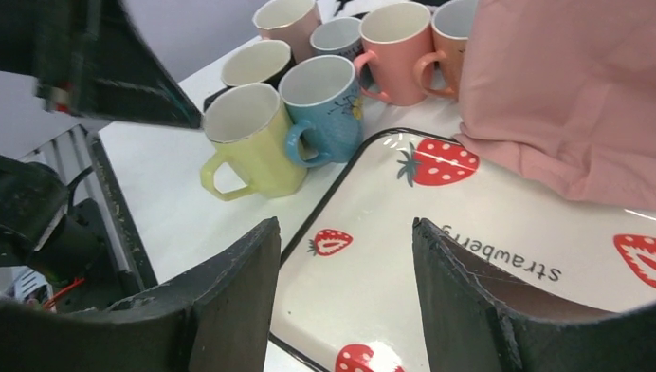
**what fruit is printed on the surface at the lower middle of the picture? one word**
strawberry

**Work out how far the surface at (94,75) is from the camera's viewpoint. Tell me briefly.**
Somewhere near 25.5cm.

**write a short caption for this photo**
A robot gripper reaches over a strawberry-patterned tray beside a group of colorful mugs.

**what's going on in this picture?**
A gripper hovers over a white table holding a tray with strawberries printed on it, several mugs, and a piece of pink fabric, with another dark mechanical part at the left.

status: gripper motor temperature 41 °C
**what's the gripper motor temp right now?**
41 °C

